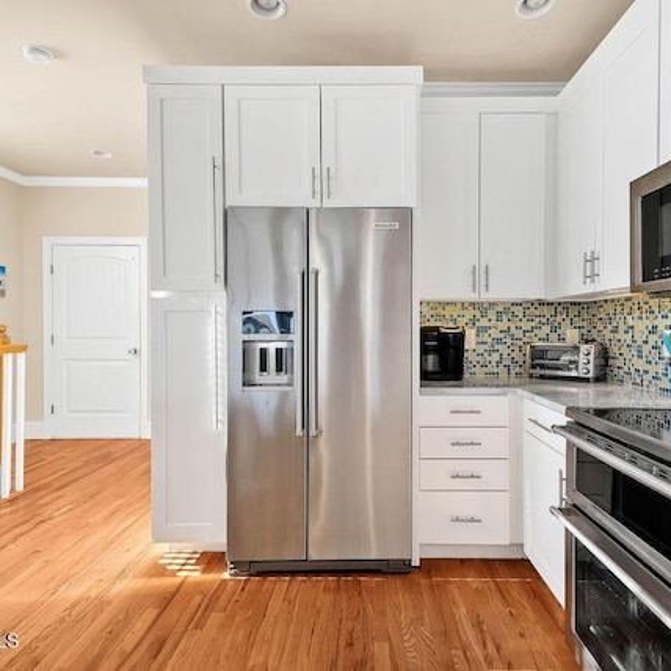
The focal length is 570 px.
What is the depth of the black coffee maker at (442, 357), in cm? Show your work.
Edges: (442, 326), (442, 381)
True span ~ 29.5 cm
Span in pixels = 381 - 326 = 55 px
Depth = focal length * true span / span in pixels = 570 * 29.5 / 55 = 305.7 cm
